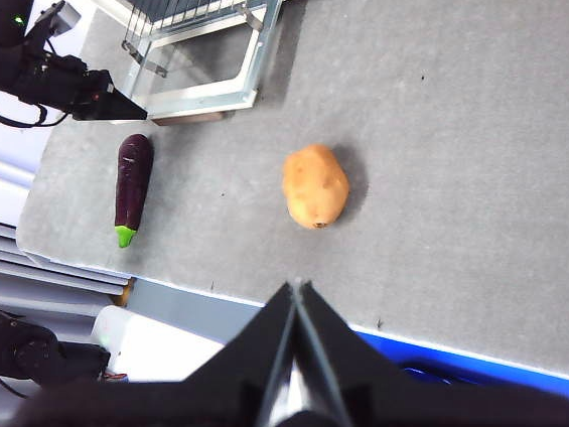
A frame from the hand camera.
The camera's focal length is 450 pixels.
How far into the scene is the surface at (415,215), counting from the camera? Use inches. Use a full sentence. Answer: The camera is separated from the surface at (415,215) by 16.6 in.
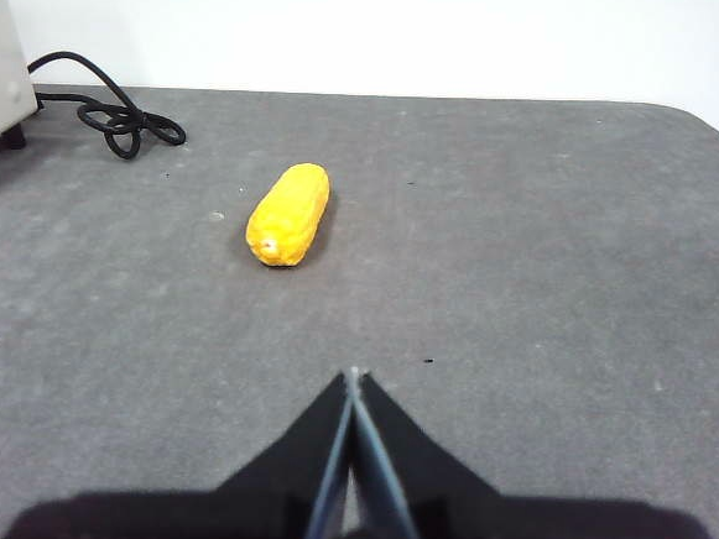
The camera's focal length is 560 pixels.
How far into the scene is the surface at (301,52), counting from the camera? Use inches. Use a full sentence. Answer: The camera is separated from the surface at (301,52) by 28.6 in.
